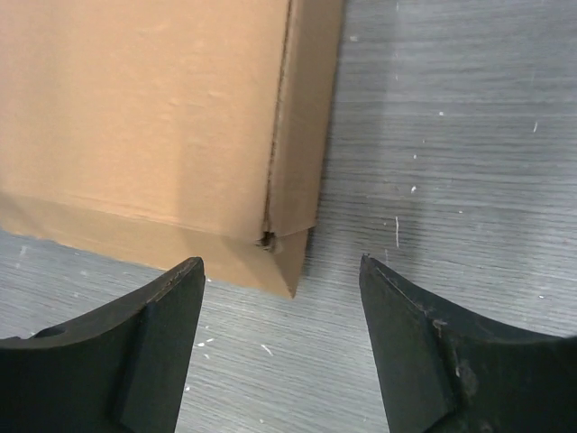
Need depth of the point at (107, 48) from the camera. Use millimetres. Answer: About 186 millimetres
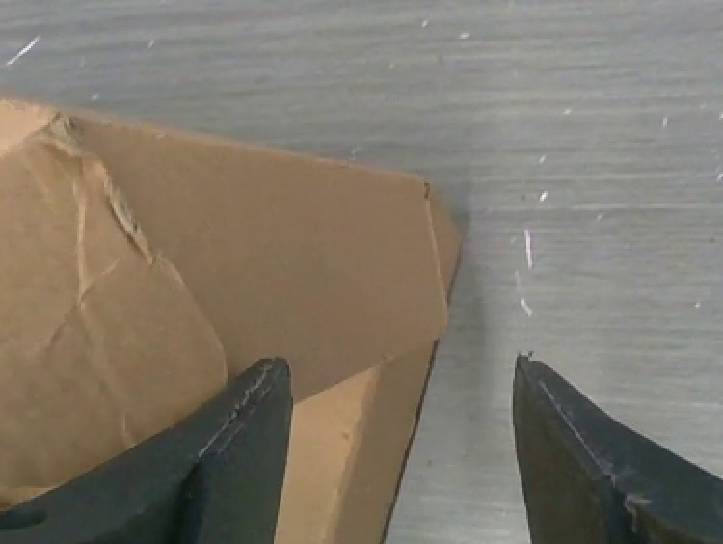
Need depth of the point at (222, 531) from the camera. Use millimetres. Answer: About 99 millimetres
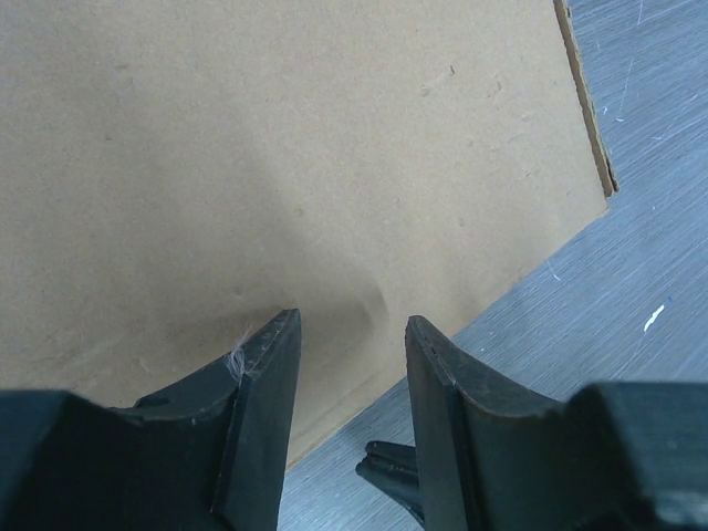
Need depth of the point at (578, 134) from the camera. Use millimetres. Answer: About 196 millimetres
